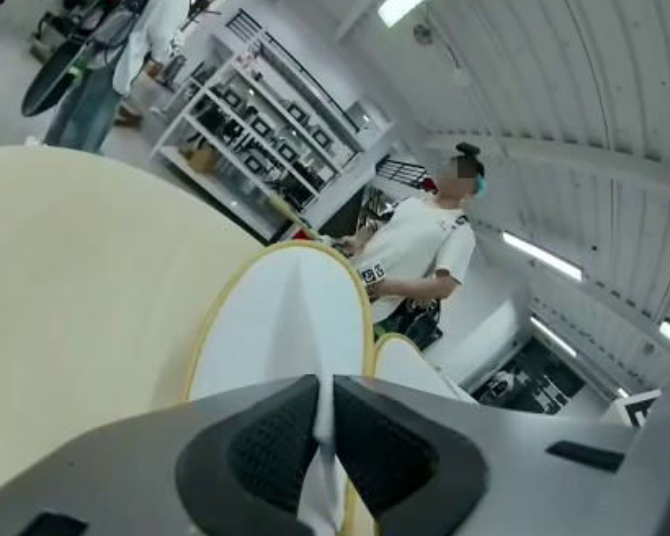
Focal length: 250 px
Distance of the spot at (499, 185) from the lens? Give it in m. Just the number. Answer: 3.03
How far is the spot at (183, 146) from where the picture was taken? Give it in m. Just the number. Answer: 2.72
How far off is the spot at (278, 141) from whoever took this picture? Give it in m. Just the number. Answer: 2.86
